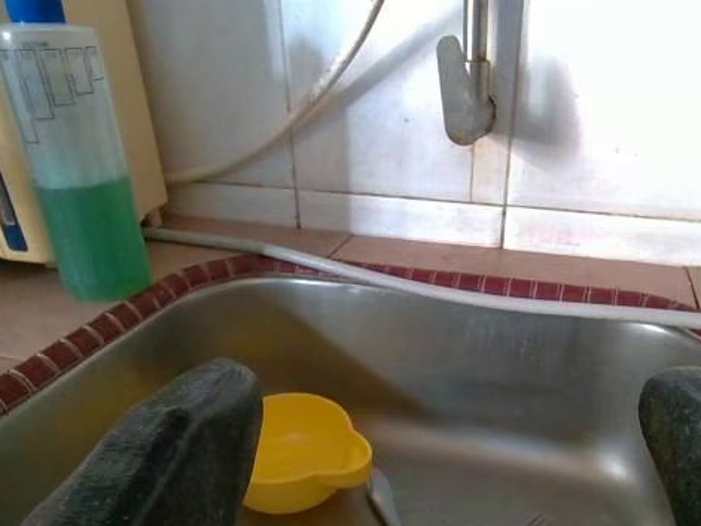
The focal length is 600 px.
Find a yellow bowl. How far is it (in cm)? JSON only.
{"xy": [310, 453], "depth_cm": 46.9}
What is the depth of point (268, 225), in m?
0.563
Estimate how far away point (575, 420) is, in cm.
46.3
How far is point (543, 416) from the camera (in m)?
0.473
